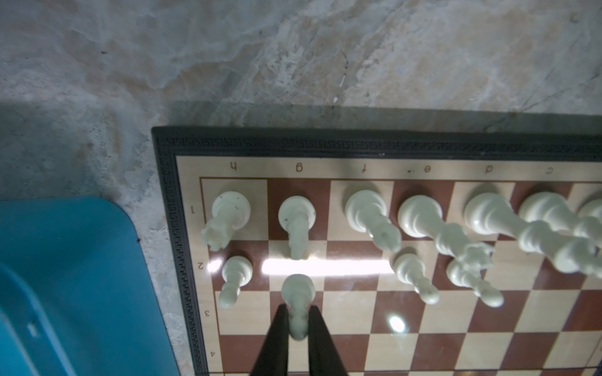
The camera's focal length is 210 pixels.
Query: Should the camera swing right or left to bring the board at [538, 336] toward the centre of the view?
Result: Right.
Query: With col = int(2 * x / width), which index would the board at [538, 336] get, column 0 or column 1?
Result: Column 1.
